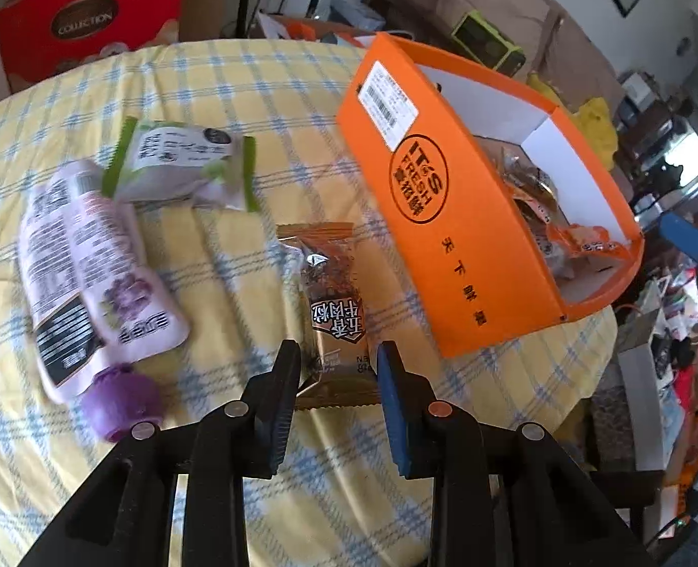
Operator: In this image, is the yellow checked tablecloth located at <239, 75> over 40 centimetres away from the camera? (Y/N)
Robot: N.
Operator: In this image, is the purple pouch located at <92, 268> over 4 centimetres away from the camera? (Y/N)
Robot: Y.
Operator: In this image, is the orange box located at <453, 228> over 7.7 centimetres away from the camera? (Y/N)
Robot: Y.
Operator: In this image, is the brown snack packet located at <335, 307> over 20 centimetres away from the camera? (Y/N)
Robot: N.
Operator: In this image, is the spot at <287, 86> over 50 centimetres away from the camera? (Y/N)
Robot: N.
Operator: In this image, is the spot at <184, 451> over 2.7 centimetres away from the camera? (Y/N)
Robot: Y.
